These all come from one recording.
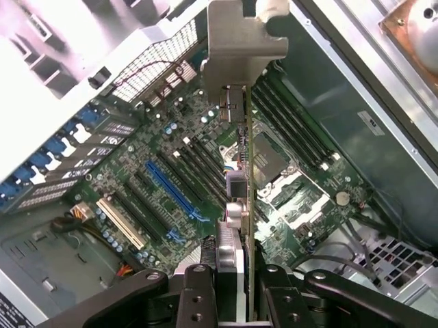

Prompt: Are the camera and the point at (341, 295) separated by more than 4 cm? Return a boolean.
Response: true

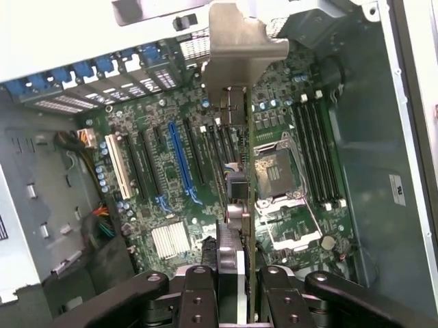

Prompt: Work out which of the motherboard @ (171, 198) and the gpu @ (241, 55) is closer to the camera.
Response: the gpu

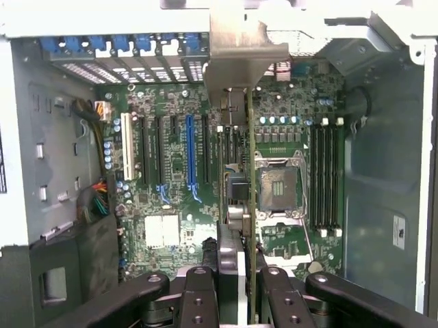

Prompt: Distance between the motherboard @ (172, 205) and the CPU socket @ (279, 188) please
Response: 14.7 cm

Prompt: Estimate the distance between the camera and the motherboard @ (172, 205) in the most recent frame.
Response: 36.3 cm

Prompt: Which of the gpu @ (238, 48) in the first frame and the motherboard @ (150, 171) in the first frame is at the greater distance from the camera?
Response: the motherboard

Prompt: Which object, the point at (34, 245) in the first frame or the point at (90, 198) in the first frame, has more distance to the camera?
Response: the point at (90, 198) in the first frame

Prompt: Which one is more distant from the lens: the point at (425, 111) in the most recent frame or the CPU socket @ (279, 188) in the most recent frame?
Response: the CPU socket @ (279, 188) in the most recent frame

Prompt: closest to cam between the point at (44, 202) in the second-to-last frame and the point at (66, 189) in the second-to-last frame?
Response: the point at (44, 202) in the second-to-last frame

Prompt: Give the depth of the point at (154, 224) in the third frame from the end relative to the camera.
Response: 37.1 cm

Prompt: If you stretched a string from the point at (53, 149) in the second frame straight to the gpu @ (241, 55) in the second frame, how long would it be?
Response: 27.6 cm

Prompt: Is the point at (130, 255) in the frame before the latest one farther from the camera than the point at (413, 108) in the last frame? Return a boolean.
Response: true

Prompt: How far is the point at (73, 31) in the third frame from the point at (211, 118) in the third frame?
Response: 18.9 cm

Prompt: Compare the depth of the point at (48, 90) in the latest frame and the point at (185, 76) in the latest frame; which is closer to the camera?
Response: the point at (48, 90) in the latest frame

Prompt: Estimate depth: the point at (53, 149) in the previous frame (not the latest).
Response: 29.3 cm

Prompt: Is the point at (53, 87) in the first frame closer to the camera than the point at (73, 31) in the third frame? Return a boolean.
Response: false

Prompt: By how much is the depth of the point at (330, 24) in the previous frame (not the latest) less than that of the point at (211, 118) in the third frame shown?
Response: 11.4 cm

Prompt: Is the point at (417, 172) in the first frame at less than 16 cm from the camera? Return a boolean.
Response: false

